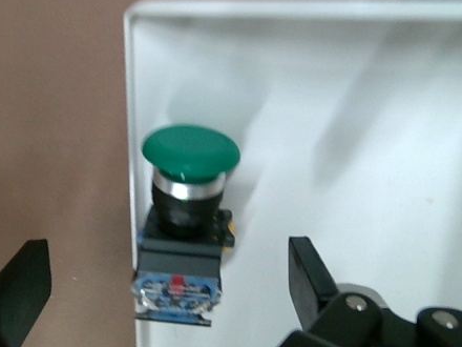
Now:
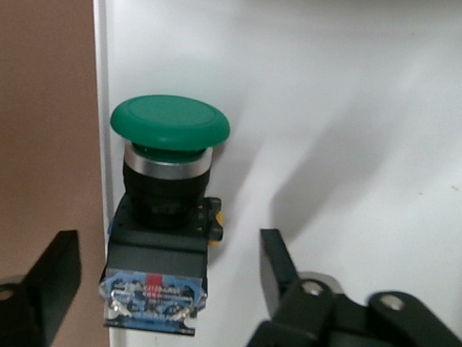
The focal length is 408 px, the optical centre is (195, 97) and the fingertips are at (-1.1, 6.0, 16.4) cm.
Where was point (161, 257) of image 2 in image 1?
[183, 262]
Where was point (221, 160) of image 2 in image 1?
[231, 178]
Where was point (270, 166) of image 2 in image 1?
[273, 182]
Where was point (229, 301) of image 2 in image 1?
[238, 296]
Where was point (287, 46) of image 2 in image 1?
[287, 81]
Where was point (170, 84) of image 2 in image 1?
[188, 115]
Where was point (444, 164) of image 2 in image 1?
[421, 180]
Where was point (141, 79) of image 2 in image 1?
[164, 111]
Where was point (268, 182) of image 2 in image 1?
[271, 196]
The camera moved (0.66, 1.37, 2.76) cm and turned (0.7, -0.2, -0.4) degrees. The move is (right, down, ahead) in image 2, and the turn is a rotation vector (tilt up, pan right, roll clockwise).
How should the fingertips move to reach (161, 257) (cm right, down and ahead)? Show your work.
Same point in image 1: (183, 262)
Lens distortion: small
Without the rotation = (183, 262) rotated by (-0.7, 0.2, 0.4) degrees = (183, 268)
Disparity in x = 183 - 161 = 22 px
Pixels from centre = 183 - 195 = -12 px
Depth = (focal length * move right - pixels from centre * move ahead) / disparity = (408 * 0.66 - (-12) * 2.76) / 22 = (269.28 - (-33.12)) / 22 = 302.4 / 22 = 13.7 cm
Right of the camera = (x - centre x) * depth / focal length = (161 - 195) * 13.7 / 408 = -1.1 cm
Down from the camera = (y - centre y) * depth / focal length = (257 - 97) * 13.7 / 408 = 5.4 cm
Offset = (right, down, depth) - fingertips = (-1.1, 5.4, 13.7) - (-1.1, 6.0, 16.4) = (0.0, -0.6, -2.7) cm
Would closing now pinch that exact spot? maybe
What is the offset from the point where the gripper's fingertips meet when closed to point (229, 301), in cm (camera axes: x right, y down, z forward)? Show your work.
Same point in image 1: (238, 296)
Lens distortion: small
Without the rotation = (238, 296) rotated by (-0.7, 0.2, 0.4) degrees = (238, 303)
Disparity in x = 238 - 229 = 9 px, too small to triangulate
Depth by eye: about 19.6 cm
Right of the camera = (x - centre x) * depth / focal length = (229 - 195) * 19.6 / 408 = 1.6 cm
Down from the camera = (y - centre y) * depth / focal length = (301 - 97) * 19.6 / 408 = 9.8 cm
Offset = (right, down, depth) - fingertips = (1.6, 9.8, 19.6) - (-1.1, 6.0, 16.4) = (2.7, 3.8, 3.2) cm
Would closing now pinch that exact spot? no
